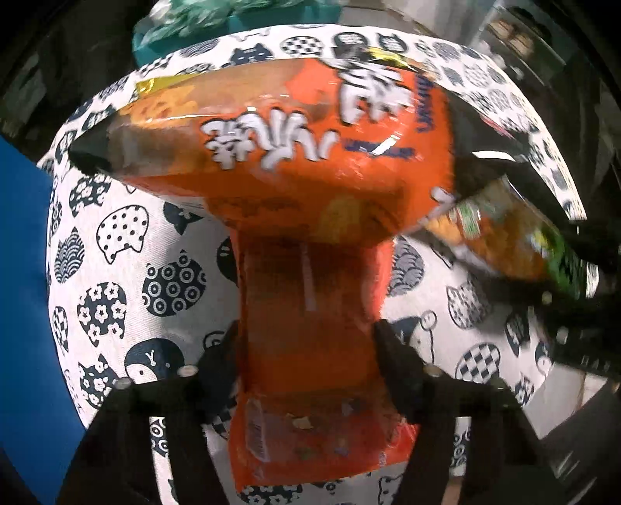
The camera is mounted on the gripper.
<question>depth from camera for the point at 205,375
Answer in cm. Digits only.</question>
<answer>7</answer>
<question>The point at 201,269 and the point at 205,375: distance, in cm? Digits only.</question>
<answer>7</answer>
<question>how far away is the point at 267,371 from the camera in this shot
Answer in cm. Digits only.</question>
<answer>9</answer>
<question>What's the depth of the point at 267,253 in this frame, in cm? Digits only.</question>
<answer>11</answer>
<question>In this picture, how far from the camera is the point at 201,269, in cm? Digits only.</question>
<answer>13</answer>
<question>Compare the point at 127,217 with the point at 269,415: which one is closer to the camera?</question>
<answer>point at 269,415</answer>
